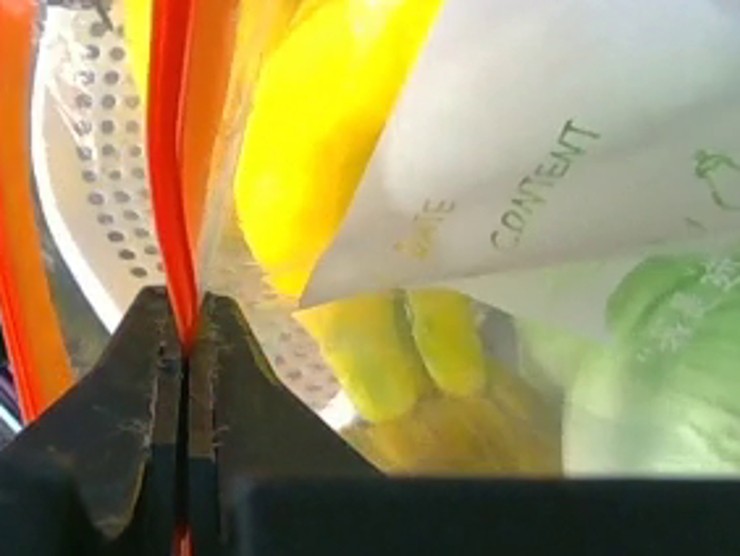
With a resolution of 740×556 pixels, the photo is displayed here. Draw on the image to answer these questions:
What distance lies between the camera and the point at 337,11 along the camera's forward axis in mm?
161

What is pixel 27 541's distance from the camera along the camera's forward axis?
3.7cm

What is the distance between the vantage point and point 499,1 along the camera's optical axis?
5.87 inches

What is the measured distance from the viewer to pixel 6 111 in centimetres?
21.1

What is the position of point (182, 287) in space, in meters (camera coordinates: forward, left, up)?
(0.126, 0.023, -0.001)

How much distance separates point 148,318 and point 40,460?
0.148 ft

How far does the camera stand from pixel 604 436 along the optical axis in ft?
0.736

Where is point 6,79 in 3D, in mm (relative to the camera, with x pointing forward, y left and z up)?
(209, 78, 42)

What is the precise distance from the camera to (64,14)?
20.5cm

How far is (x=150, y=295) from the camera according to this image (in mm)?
135

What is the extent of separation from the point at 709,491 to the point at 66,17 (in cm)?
19.3

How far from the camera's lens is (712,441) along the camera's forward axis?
226 millimetres

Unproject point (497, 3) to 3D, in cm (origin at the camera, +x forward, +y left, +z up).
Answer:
(14.9, -1.8, 4.0)

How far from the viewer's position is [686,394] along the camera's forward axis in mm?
223
